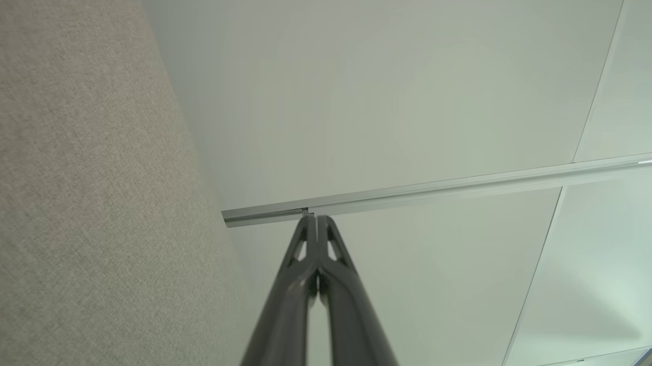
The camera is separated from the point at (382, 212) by 82.7 cm.
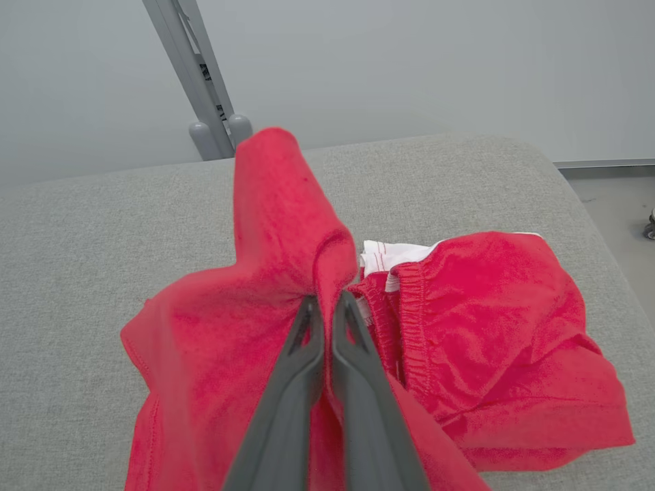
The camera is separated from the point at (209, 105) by 59.6 cm.
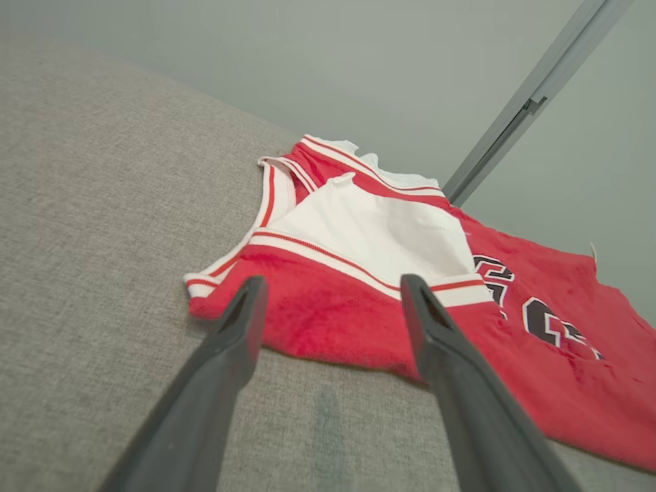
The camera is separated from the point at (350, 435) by 13.4 cm.
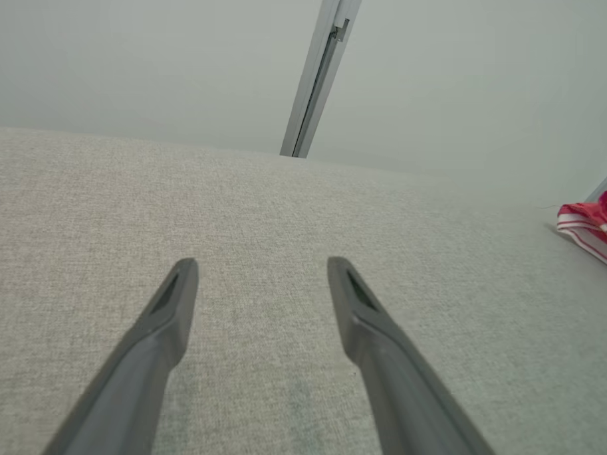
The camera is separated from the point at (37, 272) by 14.1 cm.
